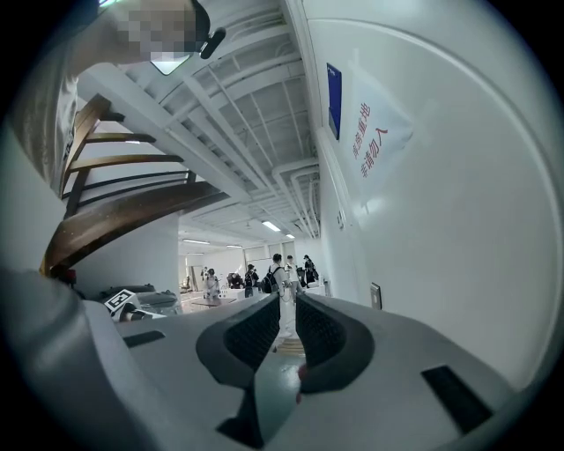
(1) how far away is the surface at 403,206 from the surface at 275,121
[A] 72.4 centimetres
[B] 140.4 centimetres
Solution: B
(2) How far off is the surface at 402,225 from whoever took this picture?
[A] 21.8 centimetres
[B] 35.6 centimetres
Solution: A
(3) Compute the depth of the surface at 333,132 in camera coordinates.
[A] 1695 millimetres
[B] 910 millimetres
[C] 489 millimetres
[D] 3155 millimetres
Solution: C
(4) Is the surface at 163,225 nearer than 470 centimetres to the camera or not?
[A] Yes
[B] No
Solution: A
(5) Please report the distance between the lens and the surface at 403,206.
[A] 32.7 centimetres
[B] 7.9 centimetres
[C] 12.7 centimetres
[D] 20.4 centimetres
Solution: D
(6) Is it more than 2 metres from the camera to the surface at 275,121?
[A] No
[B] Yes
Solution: A
